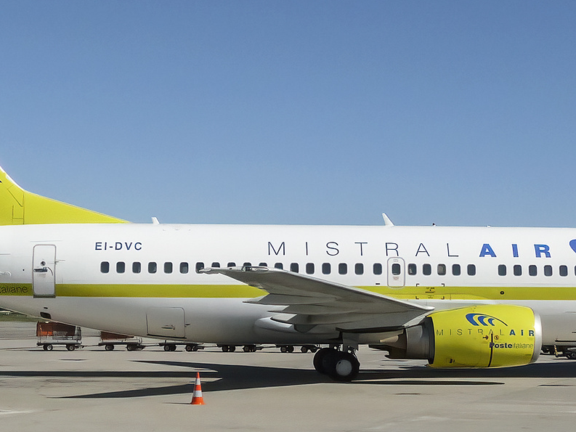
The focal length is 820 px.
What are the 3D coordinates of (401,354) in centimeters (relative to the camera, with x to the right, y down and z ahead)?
(270, 331, 1935)

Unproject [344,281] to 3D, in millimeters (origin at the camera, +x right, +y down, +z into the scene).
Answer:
(1422, 1650, 20493)

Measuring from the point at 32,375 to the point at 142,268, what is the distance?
4581mm

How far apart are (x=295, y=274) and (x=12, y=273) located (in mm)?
7541

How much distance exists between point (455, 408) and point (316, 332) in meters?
5.97

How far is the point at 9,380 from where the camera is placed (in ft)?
65.6

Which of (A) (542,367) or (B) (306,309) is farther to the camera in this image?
(A) (542,367)

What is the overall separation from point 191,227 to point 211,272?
516 cm

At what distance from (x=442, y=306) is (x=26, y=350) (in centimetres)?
2175

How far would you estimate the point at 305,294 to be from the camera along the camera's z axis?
18651 millimetres

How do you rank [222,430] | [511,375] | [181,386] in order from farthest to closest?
1. [511,375]
2. [181,386]
3. [222,430]

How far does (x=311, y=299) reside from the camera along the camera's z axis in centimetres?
1888

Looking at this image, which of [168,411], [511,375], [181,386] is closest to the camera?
[168,411]

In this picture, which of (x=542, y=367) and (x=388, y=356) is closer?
(x=388, y=356)

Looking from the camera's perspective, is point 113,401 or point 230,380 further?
point 230,380

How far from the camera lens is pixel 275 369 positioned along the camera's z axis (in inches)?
942

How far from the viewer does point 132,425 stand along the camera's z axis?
12.2 m

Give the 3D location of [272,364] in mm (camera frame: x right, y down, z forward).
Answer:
(-499, 4853, 26526)

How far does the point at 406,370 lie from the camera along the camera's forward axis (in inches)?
916

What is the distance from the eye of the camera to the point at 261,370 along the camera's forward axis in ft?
76.7

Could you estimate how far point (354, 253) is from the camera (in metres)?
20.8

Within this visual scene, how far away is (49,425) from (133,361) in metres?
15.4

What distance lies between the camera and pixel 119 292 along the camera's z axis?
20.2 metres
